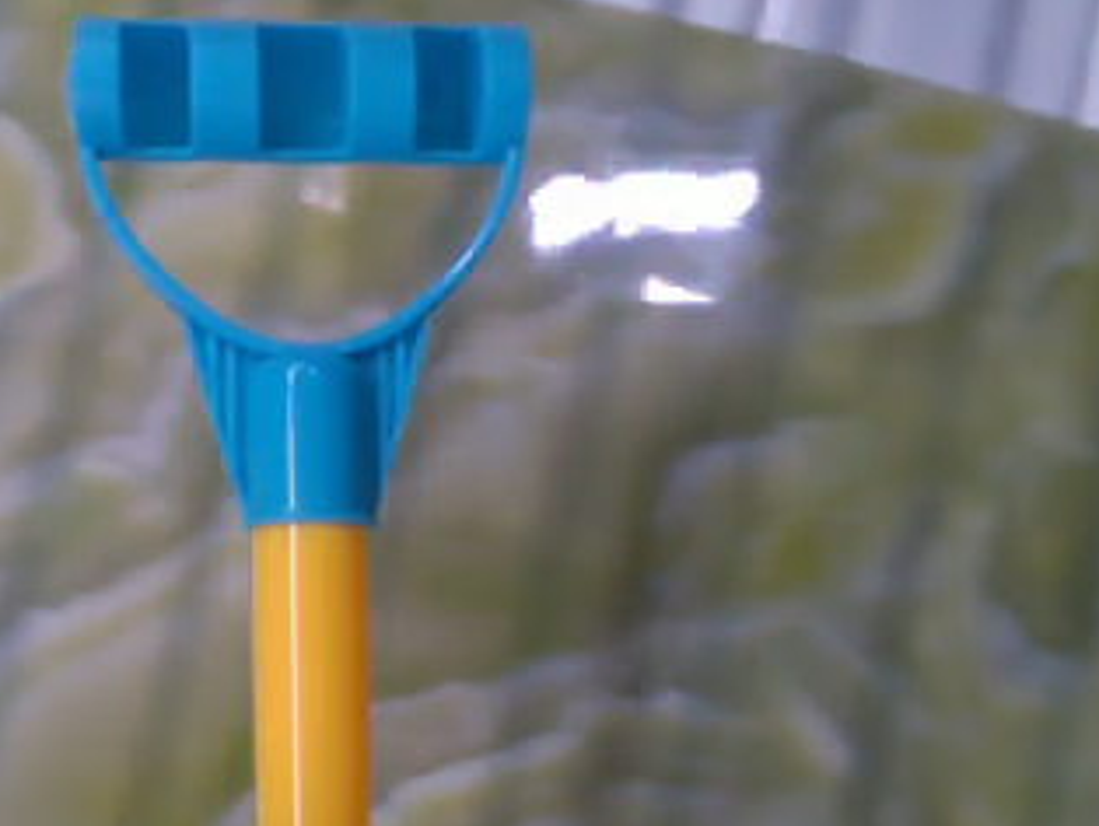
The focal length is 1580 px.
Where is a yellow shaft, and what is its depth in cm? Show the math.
Pixel: (313, 554)
Edge pixels: (257, 786), (369, 783)
Size in the image = √((369 − 257)² + (786 − 783)²) = 112 px
Actual size ≈ 1.1 cm
Depth = focal length × actual size ÷ size in the image = 1580 × 1.1 ÷ 112 = 15.5 cm
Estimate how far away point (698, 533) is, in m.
0.369
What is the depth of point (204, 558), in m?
0.369
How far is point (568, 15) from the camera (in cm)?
38.2
